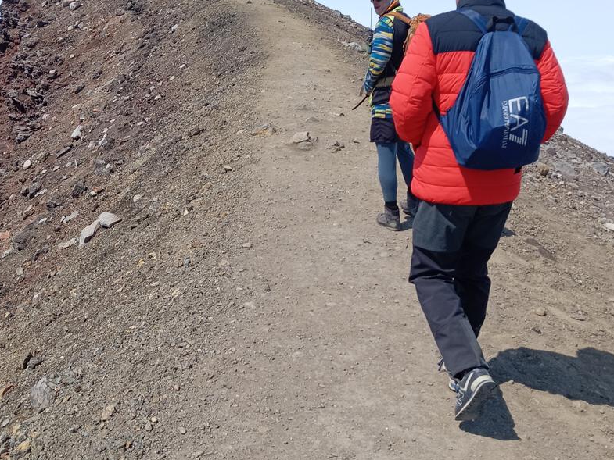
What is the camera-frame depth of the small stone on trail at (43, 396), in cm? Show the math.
Edges: (42, 377), (42, 410)
Actual size across the view ≈ 22.8 cm
Size in pixels = 410 - 377 = 33 px
Focal length ≈ 690 px
Distance = focal length × actual size / size in pixels = 690 × 22.8 / 33 = 476.7 cm
